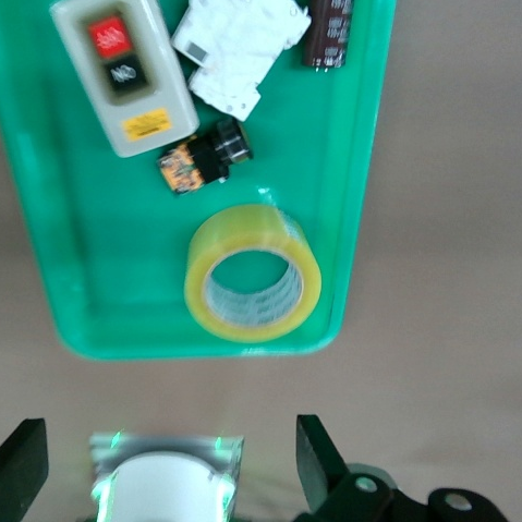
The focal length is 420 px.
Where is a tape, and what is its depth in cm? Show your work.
Location: (261, 315)
Edge pixels: (252, 205), (252, 341)
Apparent size = 341 - 205 = 136 px
Actual size ≈ 11.8 cm
Distance from the camera = focal length * actual size / apparent size = 420 * 11.8 / 136 = 36.4 cm
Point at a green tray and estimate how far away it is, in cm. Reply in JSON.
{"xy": [111, 232], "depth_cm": 36.8}
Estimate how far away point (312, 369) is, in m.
0.460
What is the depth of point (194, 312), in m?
0.357
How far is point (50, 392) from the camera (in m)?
0.479
